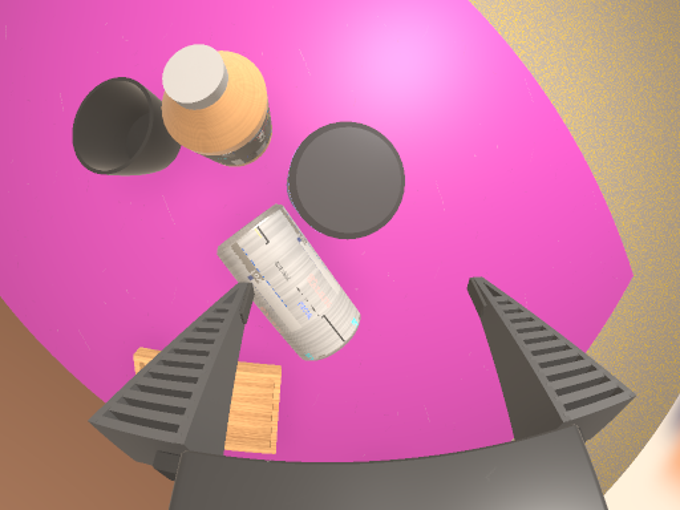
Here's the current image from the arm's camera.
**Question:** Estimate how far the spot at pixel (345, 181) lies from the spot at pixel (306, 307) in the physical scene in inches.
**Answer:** 4.2

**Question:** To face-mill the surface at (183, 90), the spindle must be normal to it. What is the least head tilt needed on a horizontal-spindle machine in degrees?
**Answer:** 90

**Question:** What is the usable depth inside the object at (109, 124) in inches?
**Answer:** 3.2

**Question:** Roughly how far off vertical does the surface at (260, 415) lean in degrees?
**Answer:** 90

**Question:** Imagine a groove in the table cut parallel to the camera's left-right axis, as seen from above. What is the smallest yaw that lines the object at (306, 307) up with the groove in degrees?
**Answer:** 56

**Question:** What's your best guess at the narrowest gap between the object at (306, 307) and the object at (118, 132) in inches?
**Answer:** 3.3

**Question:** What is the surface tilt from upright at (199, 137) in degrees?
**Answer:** 33

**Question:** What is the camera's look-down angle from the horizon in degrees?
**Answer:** 75

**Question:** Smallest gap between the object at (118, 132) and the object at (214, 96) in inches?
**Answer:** 0.5

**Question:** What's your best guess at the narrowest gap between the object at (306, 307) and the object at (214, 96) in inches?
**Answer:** 1.7

